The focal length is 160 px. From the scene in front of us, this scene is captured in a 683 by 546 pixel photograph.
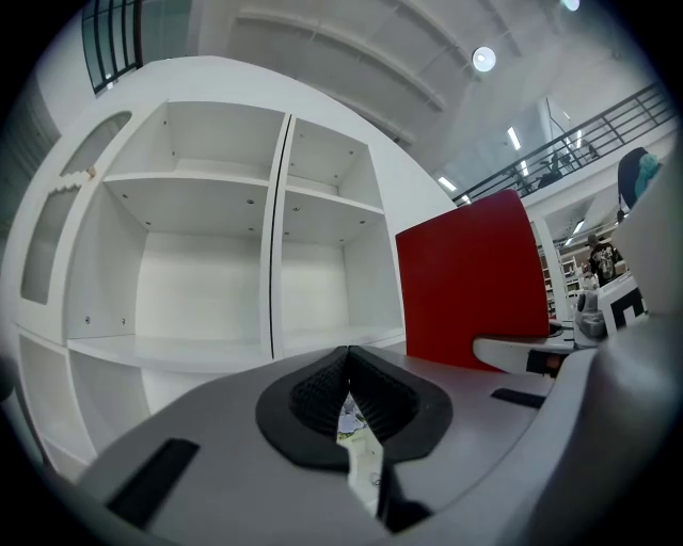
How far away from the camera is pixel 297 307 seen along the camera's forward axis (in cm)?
46.7

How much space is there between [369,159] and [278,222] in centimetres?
40.5

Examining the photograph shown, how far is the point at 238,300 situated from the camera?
0.395m

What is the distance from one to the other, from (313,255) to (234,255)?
24.6cm

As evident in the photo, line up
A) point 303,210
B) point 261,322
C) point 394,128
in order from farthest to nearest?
1. point 394,128
2. point 303,210
3. point 261,322

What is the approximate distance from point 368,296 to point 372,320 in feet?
0.222

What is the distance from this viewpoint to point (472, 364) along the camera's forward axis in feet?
0.404

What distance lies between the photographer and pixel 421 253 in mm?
192

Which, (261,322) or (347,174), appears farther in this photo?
(347,174)

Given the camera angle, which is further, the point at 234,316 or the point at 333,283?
the point at 333,283

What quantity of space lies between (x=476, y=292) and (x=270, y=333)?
0.270m

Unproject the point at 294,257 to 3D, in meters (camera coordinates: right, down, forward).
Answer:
(-0.157, -0.043, 0.500)

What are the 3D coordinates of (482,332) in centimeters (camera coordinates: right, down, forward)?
(13.4, 5.9, 12.1)

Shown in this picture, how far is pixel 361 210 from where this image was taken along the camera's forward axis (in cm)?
38.7

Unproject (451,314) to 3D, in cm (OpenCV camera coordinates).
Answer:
(11.6, 4.6, 15.1)

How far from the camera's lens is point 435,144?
3401 millimetres

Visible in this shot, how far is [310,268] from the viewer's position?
0.517 meters

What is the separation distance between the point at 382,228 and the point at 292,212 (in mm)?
232

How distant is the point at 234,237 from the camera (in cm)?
42.6

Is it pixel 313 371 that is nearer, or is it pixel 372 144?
pixel 313 371

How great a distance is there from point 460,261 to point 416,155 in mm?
5276

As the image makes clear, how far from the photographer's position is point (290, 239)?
0.495 metres

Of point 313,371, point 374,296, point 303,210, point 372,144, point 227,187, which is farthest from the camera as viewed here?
point 372,144
